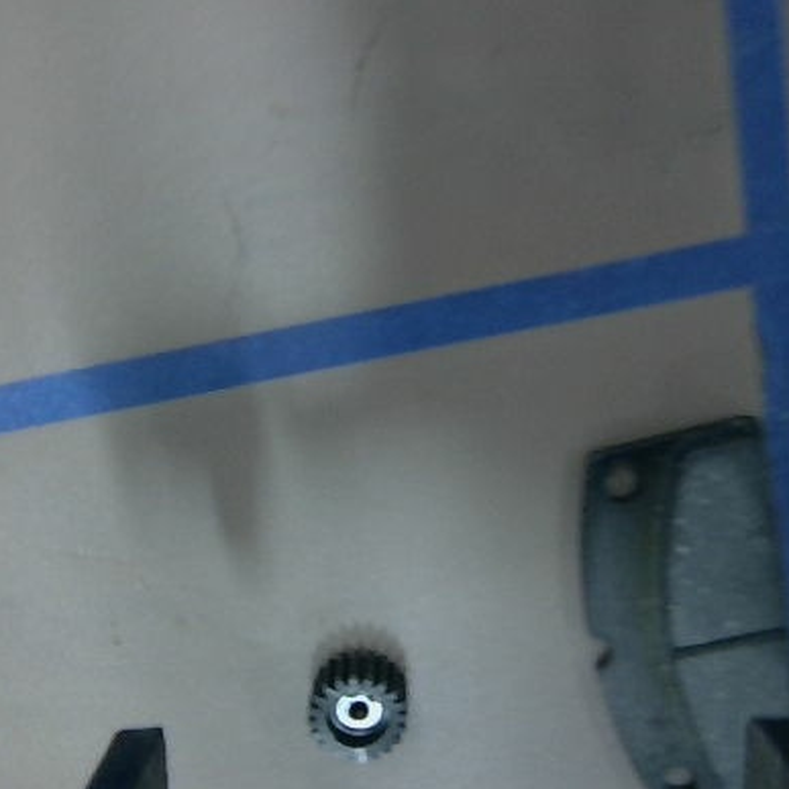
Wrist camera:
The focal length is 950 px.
**Question:** What's the range from the camera to the small black bearing gear?
**Answer:** Around 20.4 centimeters.

**Question:** Relative to the gripper, how far over to the left or right is the small black bearing gear?
**Answer:** 1.6 centimeters left.

